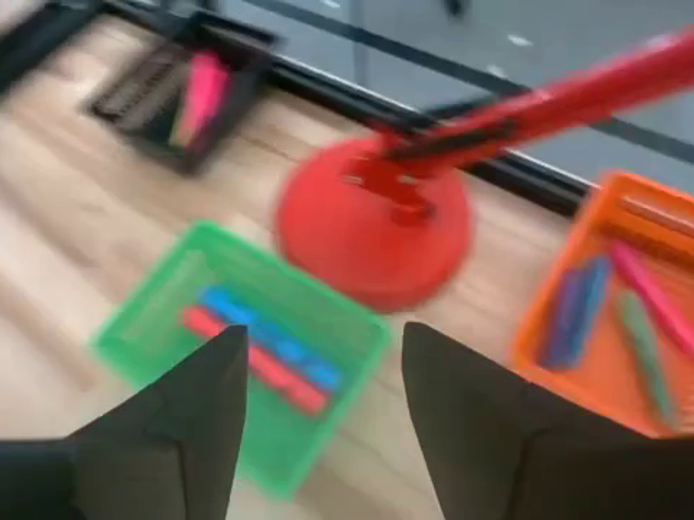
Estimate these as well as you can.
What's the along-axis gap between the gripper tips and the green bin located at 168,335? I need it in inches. 8.0 inches
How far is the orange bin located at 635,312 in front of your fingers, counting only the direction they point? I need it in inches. 7.0 inches
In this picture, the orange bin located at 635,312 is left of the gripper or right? right
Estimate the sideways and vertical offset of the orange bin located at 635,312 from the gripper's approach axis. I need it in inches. 8.6 inches to the right, 3.2 inches down
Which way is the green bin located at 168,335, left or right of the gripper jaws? left
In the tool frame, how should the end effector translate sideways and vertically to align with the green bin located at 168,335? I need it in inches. 3.7 inches to the left, 4.4 inches down
